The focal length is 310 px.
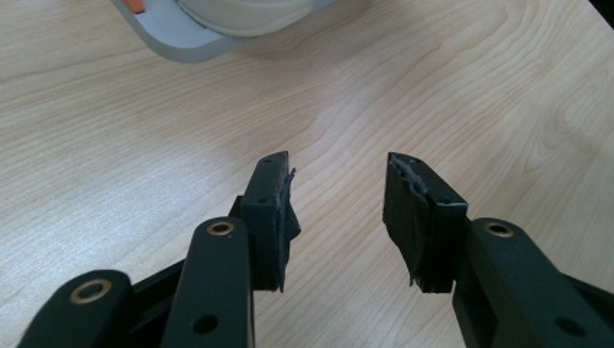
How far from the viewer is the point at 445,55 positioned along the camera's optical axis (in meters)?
0.27

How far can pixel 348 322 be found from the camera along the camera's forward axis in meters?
0.16

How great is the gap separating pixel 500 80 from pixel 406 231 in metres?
0.28

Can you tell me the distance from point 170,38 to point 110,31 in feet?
0.11

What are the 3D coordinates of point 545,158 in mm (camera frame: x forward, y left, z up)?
(274, -211, 13)

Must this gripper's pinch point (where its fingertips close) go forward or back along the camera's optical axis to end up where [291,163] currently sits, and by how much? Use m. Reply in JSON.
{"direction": "forward", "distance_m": 0.069}

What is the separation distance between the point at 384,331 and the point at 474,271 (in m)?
0.11

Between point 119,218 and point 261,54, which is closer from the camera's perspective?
point 119,218

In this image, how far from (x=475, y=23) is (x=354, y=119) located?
0.676 ft

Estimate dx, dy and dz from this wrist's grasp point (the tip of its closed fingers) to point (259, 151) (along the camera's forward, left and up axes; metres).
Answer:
(0.064, 0.036, 0.019)

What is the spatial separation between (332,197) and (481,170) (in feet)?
0.43

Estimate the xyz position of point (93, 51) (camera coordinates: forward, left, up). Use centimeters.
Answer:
(16.3, 11.1, 6.4)

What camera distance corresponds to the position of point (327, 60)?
0.22 metres

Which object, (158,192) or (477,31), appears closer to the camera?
(158,192)

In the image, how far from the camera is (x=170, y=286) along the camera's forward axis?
69 millimetres

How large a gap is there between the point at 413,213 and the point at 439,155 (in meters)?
0.16

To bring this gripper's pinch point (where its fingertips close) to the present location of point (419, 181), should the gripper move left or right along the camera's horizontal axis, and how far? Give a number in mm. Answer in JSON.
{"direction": "right", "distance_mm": 21}

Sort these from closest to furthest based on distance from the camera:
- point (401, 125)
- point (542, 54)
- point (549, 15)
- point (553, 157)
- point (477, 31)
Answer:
point (401, 125) < point (553, 157) < point (477, 31) < point (542, 54) < point (549, 15)

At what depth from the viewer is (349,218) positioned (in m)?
0.18

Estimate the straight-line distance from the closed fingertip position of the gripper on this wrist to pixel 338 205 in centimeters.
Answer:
7.2

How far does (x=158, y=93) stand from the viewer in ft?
0.55

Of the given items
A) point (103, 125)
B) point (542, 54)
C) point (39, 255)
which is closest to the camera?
point (39, 255)

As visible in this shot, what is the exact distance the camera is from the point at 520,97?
29.4 centimetres

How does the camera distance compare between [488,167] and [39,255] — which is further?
[488,167]

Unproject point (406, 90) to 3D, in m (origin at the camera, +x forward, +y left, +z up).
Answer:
(0.239, -0.077, 0.063)

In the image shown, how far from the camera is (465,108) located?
25.8 cm

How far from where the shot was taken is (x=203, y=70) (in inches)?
7.18
